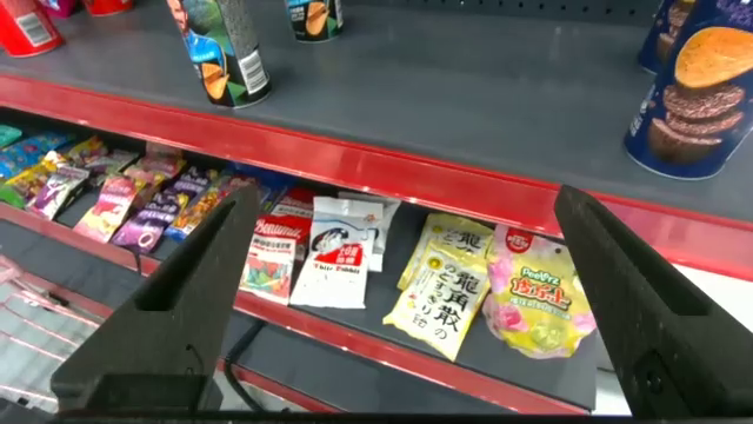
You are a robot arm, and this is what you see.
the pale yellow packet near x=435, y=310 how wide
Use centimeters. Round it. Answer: about 12 cm
